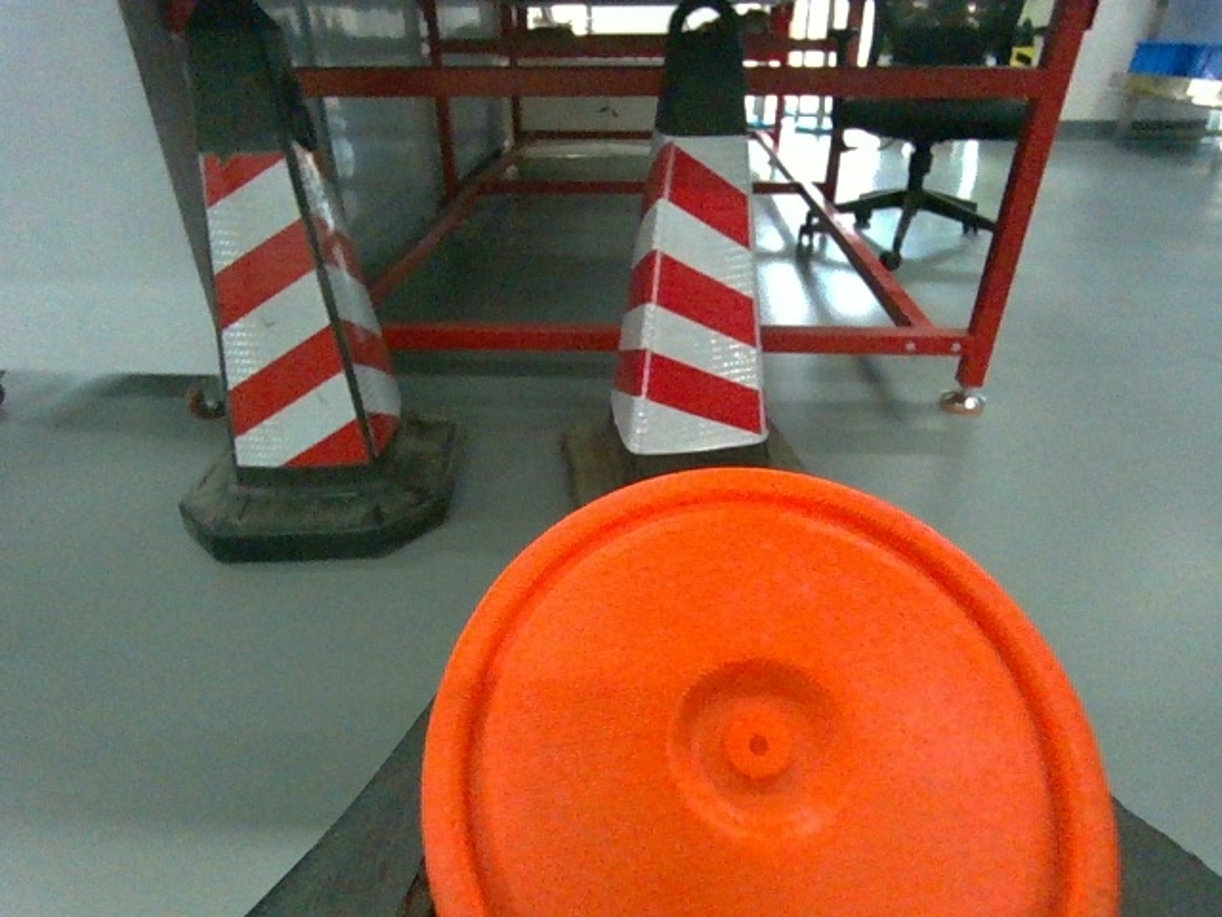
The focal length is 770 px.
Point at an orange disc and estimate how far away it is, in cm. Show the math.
Pixel: (739, 696)
Edges: (440, 693), (1072, 693)
Size in the image = 1072 - 440 = 632 px
True size ≈ 5.4 cm
Depth = focal length × true size / size in the image = 770 × 5.4 / 632 = 6.6 cm
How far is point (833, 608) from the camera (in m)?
0.066
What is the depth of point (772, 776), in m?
0.065
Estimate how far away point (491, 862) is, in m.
0.063
